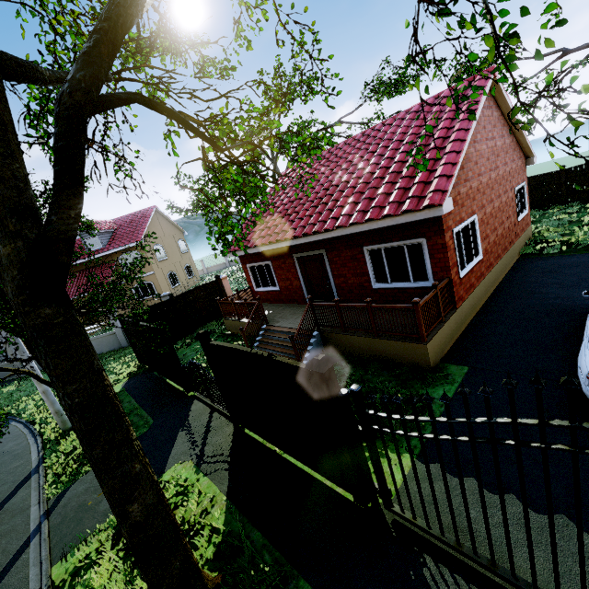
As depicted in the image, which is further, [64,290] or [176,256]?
[176,256]

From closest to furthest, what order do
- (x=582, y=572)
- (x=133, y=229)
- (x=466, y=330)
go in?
(x=582, y=572) → (x=466, y=330) → (x=133, y=229)

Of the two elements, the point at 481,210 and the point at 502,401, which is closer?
the point at 502,401

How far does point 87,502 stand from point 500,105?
56.5 ft

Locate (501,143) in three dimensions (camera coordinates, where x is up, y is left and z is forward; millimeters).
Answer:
(5623, -7673, 10938)

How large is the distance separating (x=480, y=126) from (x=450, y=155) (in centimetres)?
326

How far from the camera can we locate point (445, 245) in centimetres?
768

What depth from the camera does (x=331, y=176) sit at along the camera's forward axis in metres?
11.8

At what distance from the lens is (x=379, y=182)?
919 cm

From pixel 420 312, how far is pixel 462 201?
3958mm

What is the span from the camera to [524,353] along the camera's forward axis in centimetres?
671

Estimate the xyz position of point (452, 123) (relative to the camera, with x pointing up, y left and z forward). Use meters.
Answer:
(5.03, -4.65, 8.67)

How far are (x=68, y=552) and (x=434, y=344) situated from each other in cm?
869

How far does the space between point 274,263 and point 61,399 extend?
10.5 m

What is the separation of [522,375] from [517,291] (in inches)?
188

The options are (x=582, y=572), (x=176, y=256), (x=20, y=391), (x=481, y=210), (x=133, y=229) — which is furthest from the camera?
(x=176, y=256)

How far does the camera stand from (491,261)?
1016 cm

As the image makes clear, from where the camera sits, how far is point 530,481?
4199mm

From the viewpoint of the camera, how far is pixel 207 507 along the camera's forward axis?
5512 millimetres

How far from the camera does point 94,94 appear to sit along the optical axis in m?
2.70

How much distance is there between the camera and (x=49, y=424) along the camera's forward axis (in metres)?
11.1

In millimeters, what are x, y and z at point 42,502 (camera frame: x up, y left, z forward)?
(-5024, 6093, 7129)

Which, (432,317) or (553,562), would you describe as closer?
(553,562)
